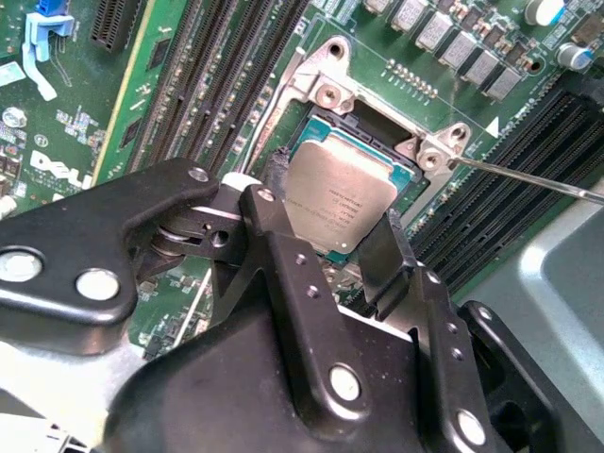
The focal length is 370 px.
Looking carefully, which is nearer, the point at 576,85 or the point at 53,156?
the point at 576,85

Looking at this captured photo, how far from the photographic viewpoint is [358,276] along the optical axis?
0.179 metres

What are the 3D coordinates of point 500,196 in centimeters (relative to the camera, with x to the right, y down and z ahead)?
(8.2, -1.1, 15.3)

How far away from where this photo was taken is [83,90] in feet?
0.445

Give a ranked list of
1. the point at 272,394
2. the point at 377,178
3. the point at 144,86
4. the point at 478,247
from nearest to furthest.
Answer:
the point at 272,394
the point at 144,86
the point at 377,178
the point at 478,247

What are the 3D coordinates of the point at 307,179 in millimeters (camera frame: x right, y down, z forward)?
(2, -17, 144)

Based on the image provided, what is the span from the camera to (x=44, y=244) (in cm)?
6.1

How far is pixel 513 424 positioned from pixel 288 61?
0.126m

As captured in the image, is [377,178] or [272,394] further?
[377,178]

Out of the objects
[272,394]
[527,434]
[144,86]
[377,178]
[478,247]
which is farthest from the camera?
[478,247]

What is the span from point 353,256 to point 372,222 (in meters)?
0.024

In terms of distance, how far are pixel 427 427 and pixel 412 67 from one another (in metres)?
0.112

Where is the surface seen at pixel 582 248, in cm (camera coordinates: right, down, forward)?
(11.6, 1.0, 15.2)

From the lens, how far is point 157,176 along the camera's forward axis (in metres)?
0.094

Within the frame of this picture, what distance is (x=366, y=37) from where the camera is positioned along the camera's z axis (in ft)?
0.408

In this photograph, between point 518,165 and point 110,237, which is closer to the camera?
point 110,237

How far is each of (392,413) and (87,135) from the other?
14.5 cm

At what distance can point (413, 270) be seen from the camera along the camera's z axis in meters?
0.120

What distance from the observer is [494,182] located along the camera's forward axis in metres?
0.152

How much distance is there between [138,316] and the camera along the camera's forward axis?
20.2 cm

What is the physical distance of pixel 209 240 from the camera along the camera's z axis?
0.107 meters

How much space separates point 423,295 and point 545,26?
0.098 metres
